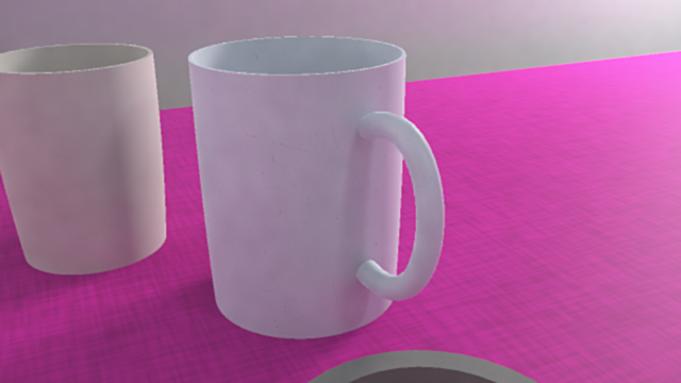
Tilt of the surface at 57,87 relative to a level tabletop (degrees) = 90
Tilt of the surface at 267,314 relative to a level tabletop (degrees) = 87
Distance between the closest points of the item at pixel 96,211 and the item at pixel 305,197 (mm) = 43
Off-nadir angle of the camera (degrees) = 68
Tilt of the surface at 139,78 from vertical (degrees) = 0
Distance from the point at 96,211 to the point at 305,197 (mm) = 125
